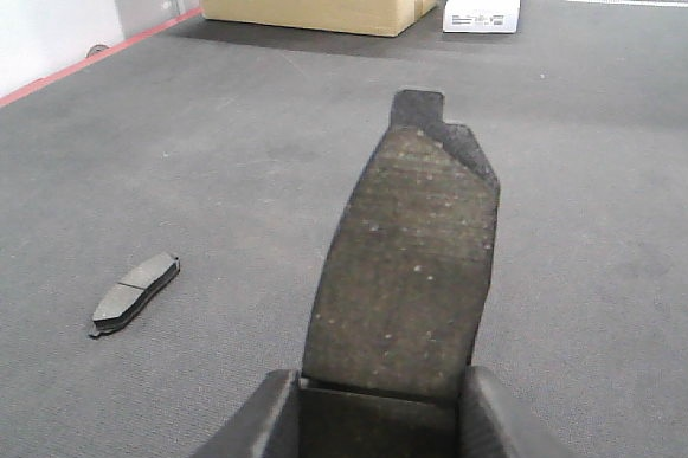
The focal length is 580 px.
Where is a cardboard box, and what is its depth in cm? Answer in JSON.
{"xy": [353, 17], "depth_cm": 114.3}
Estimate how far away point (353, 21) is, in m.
1.149
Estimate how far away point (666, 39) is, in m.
1.061
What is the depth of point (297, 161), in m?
0.749
